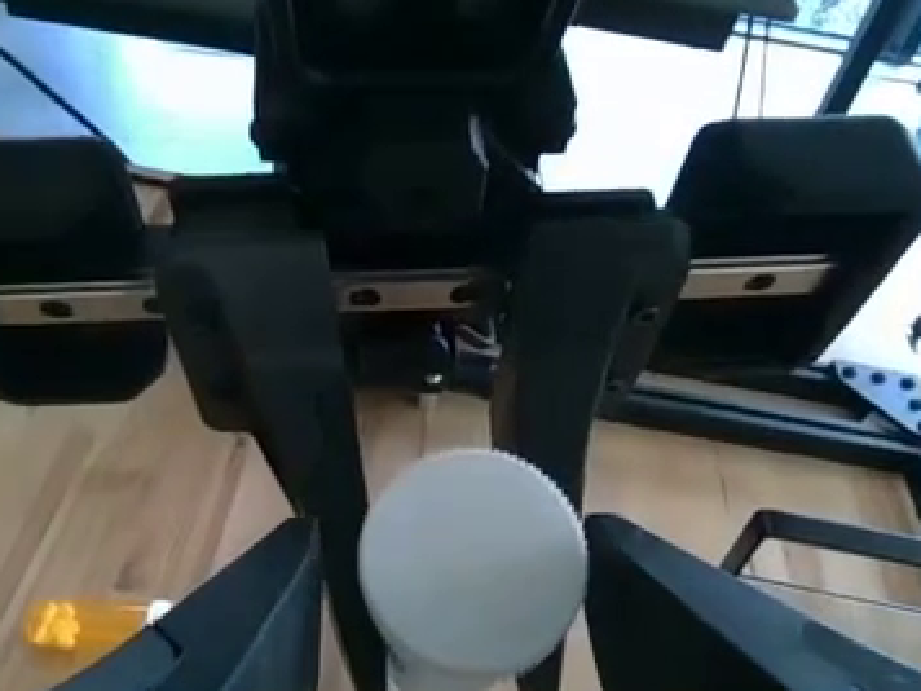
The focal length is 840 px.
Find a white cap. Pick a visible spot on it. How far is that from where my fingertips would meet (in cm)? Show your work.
Where the fingertips would meet: at (466, 549), depth ≈ 10.9 cm
White cap: at (469, 542), depth ≈ 9.8 cm
Ahead = object depth - fingertip depth = 9.8 - 10.9 = -1.1 cm
Right of the fingertips ≈ -0.1 cm
Down from the fingertips ≈ -0.3 cm
Straight-line distance = √(ahead² + right² + down²) = √((-1.1)² + (-0.1)² + (-0.3)²) = 1.1 cm
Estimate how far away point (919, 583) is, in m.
0.456
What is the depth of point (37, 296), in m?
0.151
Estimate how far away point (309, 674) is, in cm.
9.3
